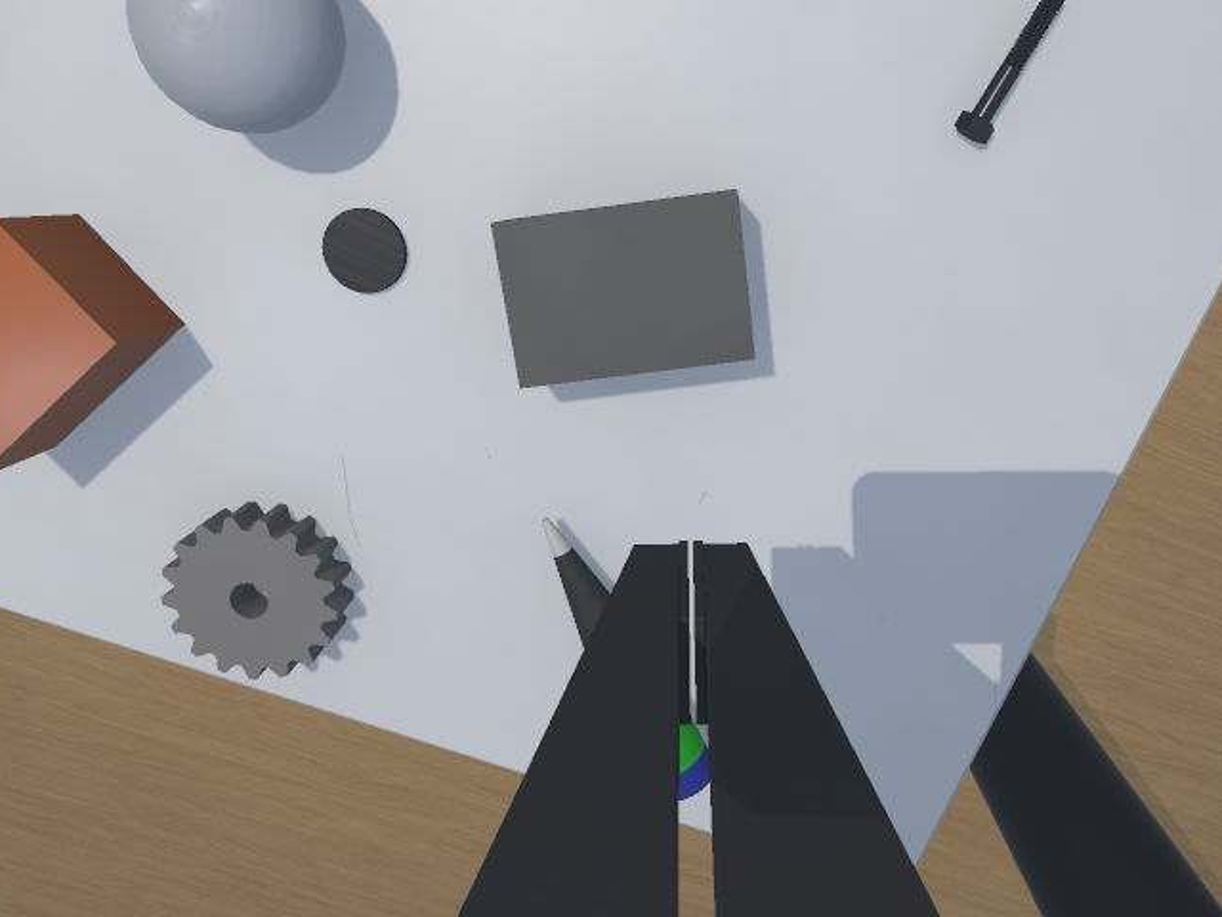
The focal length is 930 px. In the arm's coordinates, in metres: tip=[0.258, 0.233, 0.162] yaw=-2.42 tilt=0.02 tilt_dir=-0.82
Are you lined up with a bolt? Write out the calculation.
Bolt: pixel (1007, 75)
Where the gripper would land: (688, 424)
Gap right in the image ≈ 0.075 m
Gap up in the image ≈ 0.083 m
Image right, in the arm's axes = (cos(yaw), sin(yaw)) = (cos(-2.42), sin(-2.42)) = (-0.751, -0.661)
Image up, in the arm's axes = (-sin(yaw), cos(yaw)) = (0.661, -0.751)
Move = gap right · image right + gap up · image up = 0.075 · (-0.751, -0.661) + 0.083 · (0.661, -0.751) = (-0.001, -0.112) m
New position = tip + move = (0.258, 0.233) + (-0.001, -0.112) = (0.257, 0.121) m
Distance to move = √((-0.001)² + (-0.112)²) = 0.112 m
Lined up (within 0.02 m)? 0.112 ≥ 0.02, so no
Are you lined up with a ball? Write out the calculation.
Ball: pixel (241, 58)
Where the gripper would land: (688, 424)
Gap right in the image ≈ -0.088 m
Gap up in the image ≈ 0.087 m
Image right, in the arm's axes = (cos(yaw), sin(yaw)) = (cos(-2.42), sin(-2.42)) = (-0.751, -0.661)
Image up, in the arm's axes = (-sin(yaw), cos(yaw)) = (0.661, -0.751)
Move = gap right · image right + gap up · image up = -0.088 · (-0.751, -0.661) + 0.087 · (0.661, -0.751) = (0.124, -0.007) m
New position = tip + move = (0.258, 0.233) + (0.124, -0.007) = (0.382, 0.226) m
Distance to move = √(0.124² + (-0.007)²) = 0.124 m
Lined up (within 0.02 m)? 0.124 ≥ 0.02, so no
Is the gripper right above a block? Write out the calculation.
Block: pixel (625, 289)
Where the gripper would land: (688, 424)
Gap right in the image ≈ -0.014 m
Gap up in the image ≈ 0.038 m
Image right, in the arm's axes = (cos(yaw), sin(yaw)) = (cos(-2.42), sin(-2.42)) = (-0.751, -0.661)
Image up, in the arm's axes = (-sin(yaw), cos(yaw)) = (0.661, -0.751)
Move = gap right · image right + gap up · image up = -0.014 · (-0.751, -0.661) + 0.038 · (0.661, -0.751) = (0.036, -0.019) m
New position = tip + move = (0.258, 0.233) + (0.036, -0.019) = (0.294, 0.214) m
Distance to move = √(0.036² + (-0.019)²) = 0.041 m
Lined up (within 0.02 m)? 0.041 ≥ 0.02, so no
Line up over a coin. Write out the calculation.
Coin: pixel (365, 251)
Where the gripper would land: (688, 424)
Gap right in the image ≈ -0.080 m
Gap up in the image ≈ 0.047 m
Image right, in the arm's axes = (cos(yaw), sin(yaw)) = (cos(-2.42), sin(-2.42)) = (-0.751, -0.661)
Image up, in the arm's axes = (-sin(yaw), cos(yaw)) = (0.661, -0.751)
Move = gap right · image right + gap up · image up = -0.080 · (-0.751, -0.661) + 0.047 · (0.661, -0.751) = (0.091, 0.018) m
New position = tip + move = (0.258, 0.233) + (0.091, 0.018) = (0.349, 0.251) m
Distance to move = √(0.091² + 0.018²) = 0.093 m
Lined up before moving (within 0.02 m)? 0.093 ≥ 0.02, so no
